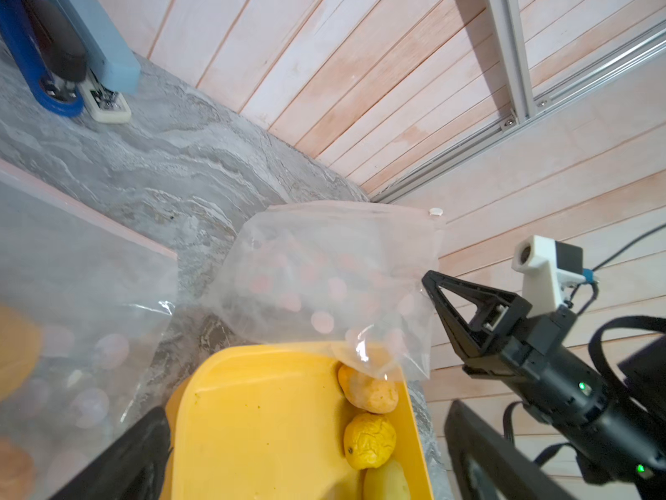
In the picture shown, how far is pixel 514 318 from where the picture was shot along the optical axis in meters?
0.258

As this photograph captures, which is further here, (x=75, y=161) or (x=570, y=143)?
(x=570, y=143)

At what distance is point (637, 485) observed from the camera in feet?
0.736

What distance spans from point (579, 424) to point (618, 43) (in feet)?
2.153

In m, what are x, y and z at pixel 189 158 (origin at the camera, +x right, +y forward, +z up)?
(-0.185, 0.345, 0.110)

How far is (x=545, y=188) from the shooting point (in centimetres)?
62.6

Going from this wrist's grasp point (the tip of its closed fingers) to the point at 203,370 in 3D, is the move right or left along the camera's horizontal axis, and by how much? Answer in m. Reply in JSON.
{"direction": "left", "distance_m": 0.088}

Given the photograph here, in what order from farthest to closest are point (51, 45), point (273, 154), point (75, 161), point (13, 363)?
1. point (273, 154)
2. point (75, 161)
3. point (51, 45)
4. point (13, 363)

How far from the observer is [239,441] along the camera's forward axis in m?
0.267

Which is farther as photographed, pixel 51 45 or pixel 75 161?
pixel 75 161

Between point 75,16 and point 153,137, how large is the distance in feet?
0.360

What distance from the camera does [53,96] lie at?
0.235 m

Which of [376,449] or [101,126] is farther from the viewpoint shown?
[376,449]

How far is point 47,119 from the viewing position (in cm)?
23.4

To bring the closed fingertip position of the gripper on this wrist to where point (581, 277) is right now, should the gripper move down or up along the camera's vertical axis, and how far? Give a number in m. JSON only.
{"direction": "up", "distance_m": 0.029}

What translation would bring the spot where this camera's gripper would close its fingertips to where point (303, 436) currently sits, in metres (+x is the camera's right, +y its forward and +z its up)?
(-0.028, 0.236, -0.157)

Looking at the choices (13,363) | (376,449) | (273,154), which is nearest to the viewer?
(13,363)

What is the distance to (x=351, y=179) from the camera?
72.0cm

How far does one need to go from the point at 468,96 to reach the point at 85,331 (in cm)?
69.5

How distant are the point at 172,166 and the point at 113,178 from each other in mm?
69

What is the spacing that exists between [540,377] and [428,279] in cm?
10.8

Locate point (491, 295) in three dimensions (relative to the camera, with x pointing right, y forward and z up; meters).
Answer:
(0.145, 0.273, -0.040)

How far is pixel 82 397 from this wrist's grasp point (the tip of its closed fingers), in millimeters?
207

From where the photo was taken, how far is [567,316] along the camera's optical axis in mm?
244

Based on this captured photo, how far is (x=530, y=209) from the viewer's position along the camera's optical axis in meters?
0.635

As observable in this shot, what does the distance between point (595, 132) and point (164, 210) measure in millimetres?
767

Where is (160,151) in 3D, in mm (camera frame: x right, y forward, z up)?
(-205, 314, 108)
